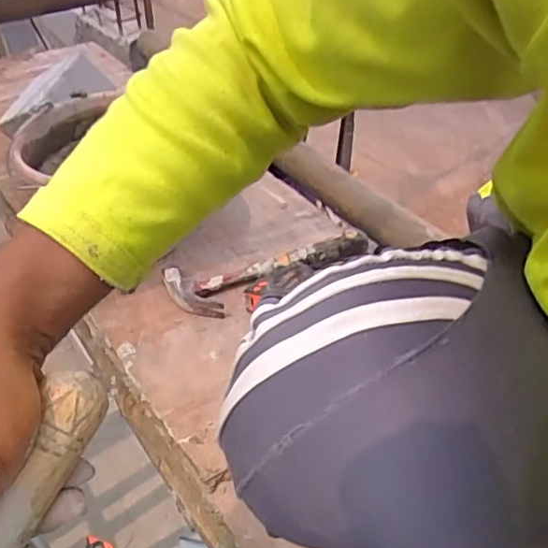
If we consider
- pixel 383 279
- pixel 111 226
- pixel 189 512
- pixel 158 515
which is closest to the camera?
pixel 383 279

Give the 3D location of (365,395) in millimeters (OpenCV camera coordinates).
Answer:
(30, 40, 190)

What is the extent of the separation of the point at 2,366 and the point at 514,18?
0.699 feet

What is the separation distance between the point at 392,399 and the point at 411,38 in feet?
0.440

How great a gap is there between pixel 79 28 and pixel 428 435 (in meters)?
2.254

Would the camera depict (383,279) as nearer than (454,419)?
No

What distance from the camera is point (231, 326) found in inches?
27.42

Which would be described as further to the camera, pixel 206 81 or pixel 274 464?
pixel 206 81

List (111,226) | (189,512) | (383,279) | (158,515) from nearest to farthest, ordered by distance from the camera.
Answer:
(383,279) < (111,226) < (189,512) < (158,515)

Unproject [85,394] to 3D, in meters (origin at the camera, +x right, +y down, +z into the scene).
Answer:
(-0.081, 0.052, 0.243)

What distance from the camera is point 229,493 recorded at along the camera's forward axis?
0.547 metres

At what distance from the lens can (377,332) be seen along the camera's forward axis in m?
0.202

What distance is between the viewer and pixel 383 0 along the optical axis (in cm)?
22.4

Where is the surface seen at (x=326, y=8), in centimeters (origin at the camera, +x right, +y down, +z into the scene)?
(2.1, -10.5, 24.3)

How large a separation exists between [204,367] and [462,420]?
1.627ft

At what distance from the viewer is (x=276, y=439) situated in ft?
0.660

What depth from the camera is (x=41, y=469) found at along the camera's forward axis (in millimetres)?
232

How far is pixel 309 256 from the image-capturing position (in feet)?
2.542

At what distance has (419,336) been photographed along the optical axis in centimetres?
20.0

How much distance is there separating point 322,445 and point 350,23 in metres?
0.162

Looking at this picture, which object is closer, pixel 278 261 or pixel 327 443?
pixel 327 443

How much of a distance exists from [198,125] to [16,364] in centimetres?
13.7

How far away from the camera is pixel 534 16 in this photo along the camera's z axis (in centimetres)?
18.0
